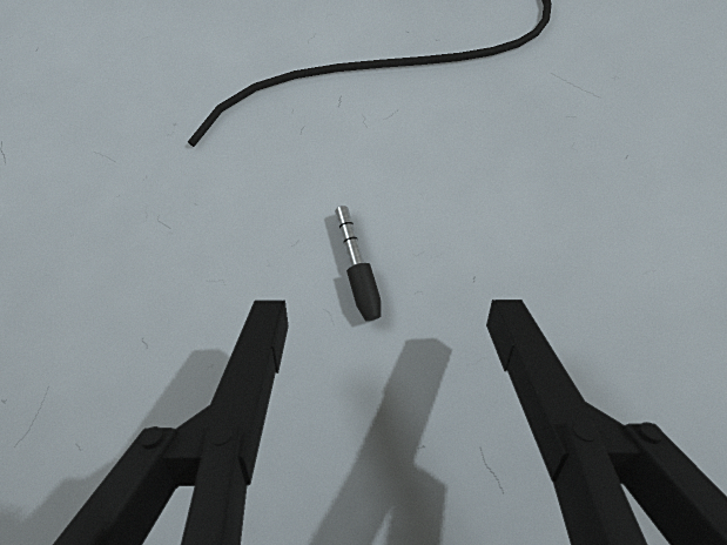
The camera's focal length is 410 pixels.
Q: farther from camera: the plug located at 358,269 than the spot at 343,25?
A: no
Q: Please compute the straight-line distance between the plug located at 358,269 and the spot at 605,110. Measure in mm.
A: about 139 mm
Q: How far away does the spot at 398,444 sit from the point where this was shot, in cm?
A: about 15.5 cm
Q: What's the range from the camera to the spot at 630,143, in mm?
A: about 182 mm
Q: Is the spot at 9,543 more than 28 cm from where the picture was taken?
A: no
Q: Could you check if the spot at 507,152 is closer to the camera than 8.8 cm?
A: no
